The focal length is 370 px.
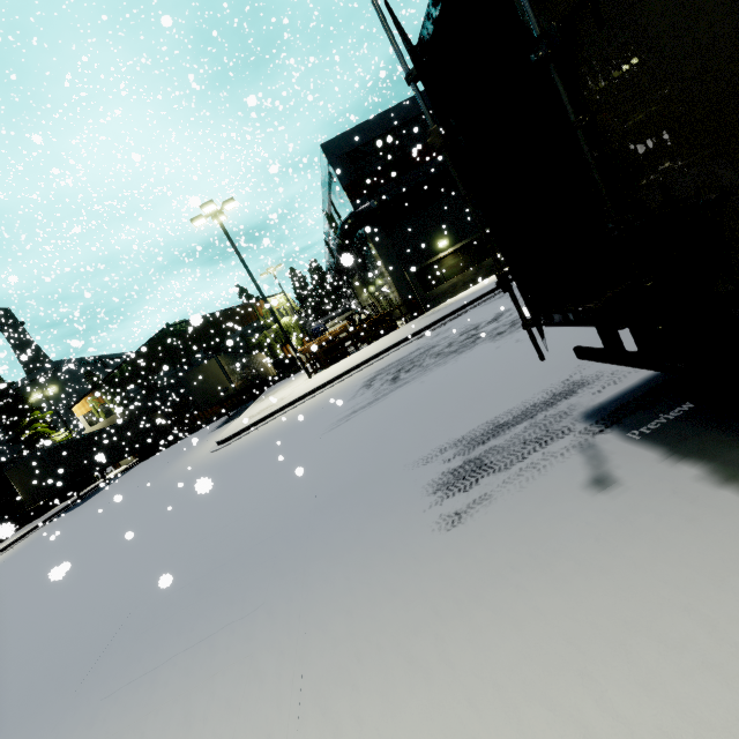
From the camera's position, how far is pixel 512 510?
322 cm

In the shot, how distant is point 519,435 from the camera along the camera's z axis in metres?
4.29

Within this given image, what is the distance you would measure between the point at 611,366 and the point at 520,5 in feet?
13.0

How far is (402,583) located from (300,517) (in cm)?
254

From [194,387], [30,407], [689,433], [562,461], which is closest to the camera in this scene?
[689,433]

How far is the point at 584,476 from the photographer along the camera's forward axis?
3.16 m

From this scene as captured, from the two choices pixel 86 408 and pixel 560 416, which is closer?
pixel 560 416

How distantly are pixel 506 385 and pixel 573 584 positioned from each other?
388cm

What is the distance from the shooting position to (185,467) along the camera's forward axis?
15.6 metres

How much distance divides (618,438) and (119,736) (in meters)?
5.06

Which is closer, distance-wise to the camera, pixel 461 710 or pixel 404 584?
pixel 461 710

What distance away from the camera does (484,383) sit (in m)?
6.50

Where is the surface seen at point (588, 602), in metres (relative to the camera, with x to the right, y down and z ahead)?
(1.30, 1.38, 2.19)

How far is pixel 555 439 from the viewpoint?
12.7ft

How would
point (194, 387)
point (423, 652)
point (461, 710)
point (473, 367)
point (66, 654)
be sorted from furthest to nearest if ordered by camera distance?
point (194, 387) > point (473, 367) > point (66, 654) > point (423, 652) > point (461, 710)

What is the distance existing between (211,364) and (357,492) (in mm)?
20802

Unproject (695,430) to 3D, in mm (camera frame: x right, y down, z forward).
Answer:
(2657, 494, 3010)

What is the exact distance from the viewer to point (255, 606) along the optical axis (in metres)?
3.86

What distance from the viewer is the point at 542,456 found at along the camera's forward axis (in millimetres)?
3705

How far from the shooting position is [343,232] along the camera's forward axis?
69.9 feet

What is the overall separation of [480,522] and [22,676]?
680cm

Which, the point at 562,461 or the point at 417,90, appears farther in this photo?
the point at 562,461

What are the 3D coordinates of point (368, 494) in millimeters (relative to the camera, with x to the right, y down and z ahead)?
(-8, 1640, 4836)
